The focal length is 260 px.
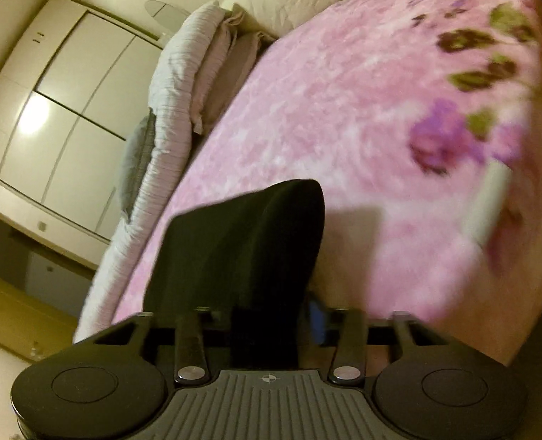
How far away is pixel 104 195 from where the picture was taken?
73.69 inches

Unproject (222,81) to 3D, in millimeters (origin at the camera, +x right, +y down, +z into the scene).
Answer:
(-159, -463, 786)

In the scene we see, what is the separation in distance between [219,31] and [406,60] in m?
0.774

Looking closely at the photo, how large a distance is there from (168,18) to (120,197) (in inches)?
50.92

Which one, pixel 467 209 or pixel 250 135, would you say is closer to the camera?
pixel 467 209

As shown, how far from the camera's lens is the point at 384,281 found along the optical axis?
0.143 meters

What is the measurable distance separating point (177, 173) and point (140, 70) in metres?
1.613

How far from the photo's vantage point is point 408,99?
7.12 inches

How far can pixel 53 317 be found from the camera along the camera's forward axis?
1.902m

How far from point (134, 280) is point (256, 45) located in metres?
0.912

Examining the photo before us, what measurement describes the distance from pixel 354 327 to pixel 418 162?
12.8 centimetres

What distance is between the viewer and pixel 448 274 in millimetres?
114

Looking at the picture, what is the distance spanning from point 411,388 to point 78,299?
3.327m

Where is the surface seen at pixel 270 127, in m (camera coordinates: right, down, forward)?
(0.000, -0.154, 0.422)

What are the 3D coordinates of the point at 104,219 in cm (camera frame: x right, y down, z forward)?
(-140.0, -2.7, 191.4)

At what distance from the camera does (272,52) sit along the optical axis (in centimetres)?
68.3

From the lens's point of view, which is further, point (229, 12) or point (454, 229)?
point (229, 12)

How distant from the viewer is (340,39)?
0.350 m

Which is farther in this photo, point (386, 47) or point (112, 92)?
point (112, 92)

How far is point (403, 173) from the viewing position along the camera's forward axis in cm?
16.3

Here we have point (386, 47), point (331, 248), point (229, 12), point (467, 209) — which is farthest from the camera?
point (229, 12)

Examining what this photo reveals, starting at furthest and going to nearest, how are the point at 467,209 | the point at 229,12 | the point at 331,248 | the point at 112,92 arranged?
the point at 112,92 → the point at 229,12 → the point at 331,248 → the point at 467,209

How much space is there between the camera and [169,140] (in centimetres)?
74.7
